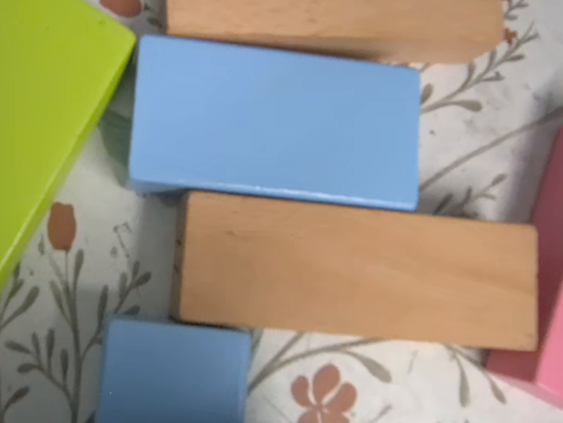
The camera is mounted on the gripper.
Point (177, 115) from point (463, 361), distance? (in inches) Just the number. 3.4
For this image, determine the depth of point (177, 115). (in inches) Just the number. 4.2
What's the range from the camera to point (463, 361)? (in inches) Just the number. 5.5
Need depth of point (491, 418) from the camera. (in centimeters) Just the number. 14.1
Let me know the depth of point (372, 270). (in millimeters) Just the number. 120
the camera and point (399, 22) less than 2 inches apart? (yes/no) No.
